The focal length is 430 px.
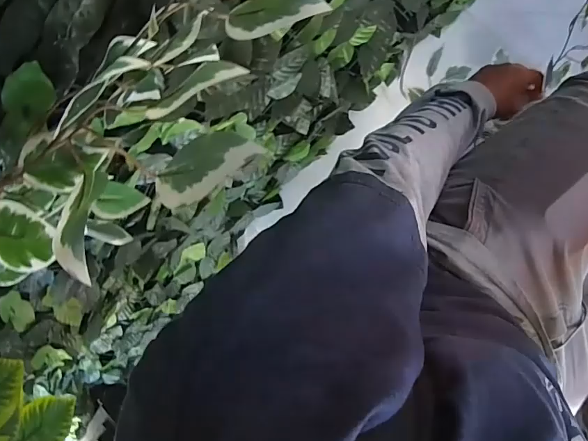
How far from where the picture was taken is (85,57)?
0.876ft

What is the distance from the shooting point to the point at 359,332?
14.7 centimetres

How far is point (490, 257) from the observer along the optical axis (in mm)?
368

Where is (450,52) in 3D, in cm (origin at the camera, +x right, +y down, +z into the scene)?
(27.3, -30.3, 68.9)

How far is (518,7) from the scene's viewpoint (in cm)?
64.7

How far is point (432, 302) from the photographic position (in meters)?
0.331

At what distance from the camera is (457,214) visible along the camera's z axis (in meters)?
0.398

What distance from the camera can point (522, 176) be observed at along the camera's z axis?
36.6cm

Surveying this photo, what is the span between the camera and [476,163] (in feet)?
1.316

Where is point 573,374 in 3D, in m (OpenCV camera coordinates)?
(0.342, 0.209, 0.434)

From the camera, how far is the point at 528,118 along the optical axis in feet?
1.242

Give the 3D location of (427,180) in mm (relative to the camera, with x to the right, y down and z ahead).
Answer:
(120, -36, 372)
